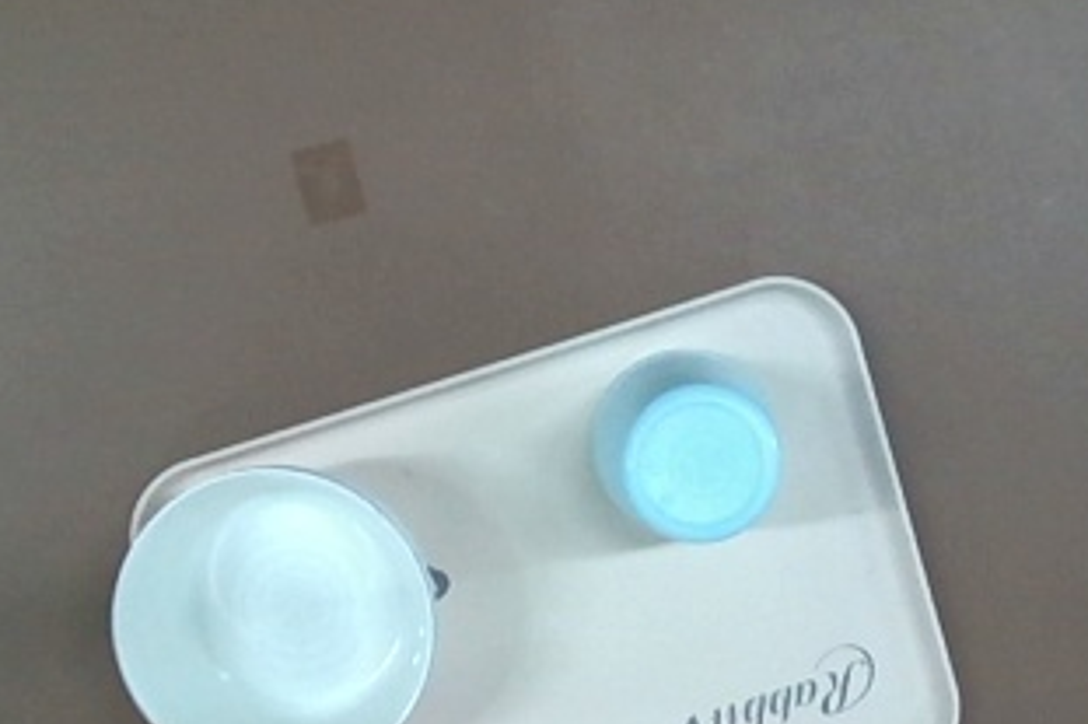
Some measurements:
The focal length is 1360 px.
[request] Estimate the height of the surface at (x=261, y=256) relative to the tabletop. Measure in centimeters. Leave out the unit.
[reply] 0.0
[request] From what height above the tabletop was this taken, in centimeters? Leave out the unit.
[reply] 55.6
